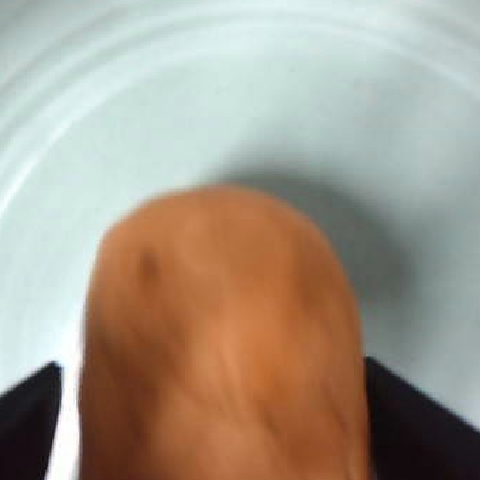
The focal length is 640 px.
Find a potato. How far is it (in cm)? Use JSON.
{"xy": [226, 414], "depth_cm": 9.8}
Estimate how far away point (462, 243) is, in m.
0.136
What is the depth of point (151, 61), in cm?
14.5
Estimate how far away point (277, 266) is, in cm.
10.7
